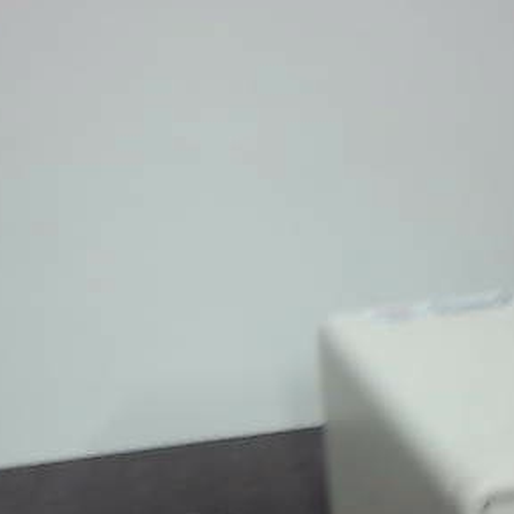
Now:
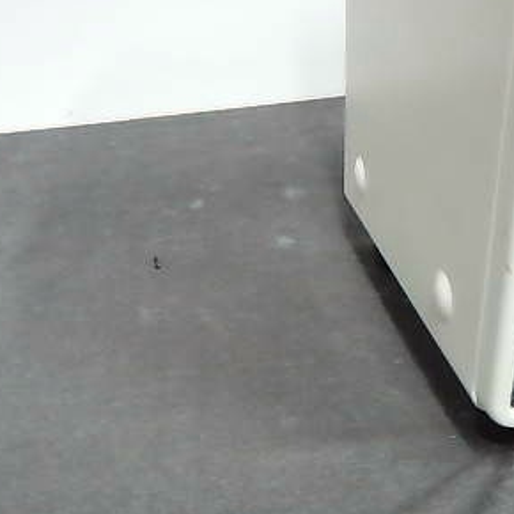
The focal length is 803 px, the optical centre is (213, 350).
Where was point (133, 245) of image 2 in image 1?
out of view
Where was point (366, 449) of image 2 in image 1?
out of view
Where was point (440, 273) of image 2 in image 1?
out of view
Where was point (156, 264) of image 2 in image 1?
out of view
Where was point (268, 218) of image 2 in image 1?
out of view
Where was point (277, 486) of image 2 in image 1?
out of view
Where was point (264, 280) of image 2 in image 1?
out of view
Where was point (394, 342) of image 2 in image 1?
out of view
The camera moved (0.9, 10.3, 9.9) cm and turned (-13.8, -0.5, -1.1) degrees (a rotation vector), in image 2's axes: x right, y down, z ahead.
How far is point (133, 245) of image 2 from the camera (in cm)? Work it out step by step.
Match in image 1: out of view, so can't triangulate
Depth by eye ≈ 48.3 cm
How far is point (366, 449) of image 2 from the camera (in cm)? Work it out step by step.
Match in image 1: out of view, so can't triangulate
Depth by eye ≈ 31.1 cm
